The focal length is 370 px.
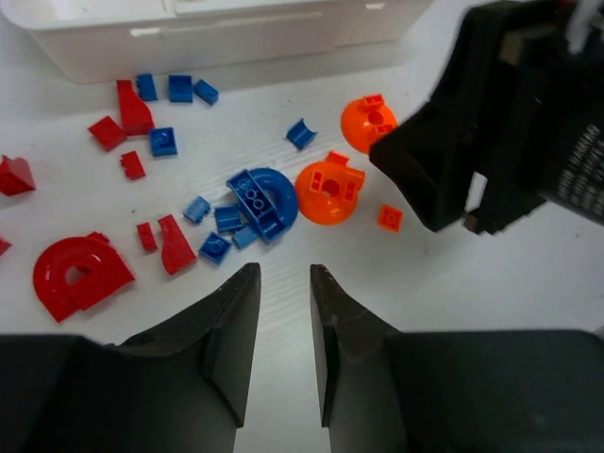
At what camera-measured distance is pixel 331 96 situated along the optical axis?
28.6 centimetres

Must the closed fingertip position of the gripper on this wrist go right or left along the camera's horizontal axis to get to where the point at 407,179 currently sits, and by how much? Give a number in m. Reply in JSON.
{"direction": "right", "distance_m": 0.066}

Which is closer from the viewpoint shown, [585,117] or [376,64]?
[585,117]

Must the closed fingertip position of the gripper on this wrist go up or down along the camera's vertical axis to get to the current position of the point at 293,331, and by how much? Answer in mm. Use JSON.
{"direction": "down", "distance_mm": 49}

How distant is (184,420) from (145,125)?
217mm

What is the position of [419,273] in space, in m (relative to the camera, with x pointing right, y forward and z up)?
(0.085, 0.272, -0.030)

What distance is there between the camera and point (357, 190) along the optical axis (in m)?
0.268

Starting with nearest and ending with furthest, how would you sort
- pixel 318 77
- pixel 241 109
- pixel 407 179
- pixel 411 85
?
pixel 407 179, pixel 241 109, pixel 318 77, pixel 411 85

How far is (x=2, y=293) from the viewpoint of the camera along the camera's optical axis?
0.682 ft

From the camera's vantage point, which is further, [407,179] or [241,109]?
[241,109]

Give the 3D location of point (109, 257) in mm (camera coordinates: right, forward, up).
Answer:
(-110, 208, -14)

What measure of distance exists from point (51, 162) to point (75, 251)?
6.8cm

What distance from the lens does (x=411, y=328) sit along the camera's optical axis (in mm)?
261

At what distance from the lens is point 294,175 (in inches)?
10.45

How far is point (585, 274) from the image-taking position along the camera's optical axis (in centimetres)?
30.8

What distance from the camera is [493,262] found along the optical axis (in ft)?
0.947

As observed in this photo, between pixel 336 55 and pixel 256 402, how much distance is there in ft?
0.862

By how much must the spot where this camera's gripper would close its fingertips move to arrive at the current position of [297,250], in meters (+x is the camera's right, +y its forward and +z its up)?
(0.001, 0.105, 0.003)

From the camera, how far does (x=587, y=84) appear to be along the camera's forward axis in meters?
0.132

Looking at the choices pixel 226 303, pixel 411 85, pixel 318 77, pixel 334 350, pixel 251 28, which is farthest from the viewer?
pixel 411 85

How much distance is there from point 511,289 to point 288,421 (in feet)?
0.643

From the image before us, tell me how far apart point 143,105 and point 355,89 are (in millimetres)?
158

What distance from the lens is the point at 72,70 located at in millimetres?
226

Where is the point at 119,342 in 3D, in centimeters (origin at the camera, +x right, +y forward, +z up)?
(-10.9, 21.7, -6.5)

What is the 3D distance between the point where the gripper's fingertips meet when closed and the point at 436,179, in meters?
0.096

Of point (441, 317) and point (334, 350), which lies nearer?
point (334, 350)

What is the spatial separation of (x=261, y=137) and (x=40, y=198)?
0.478 ft
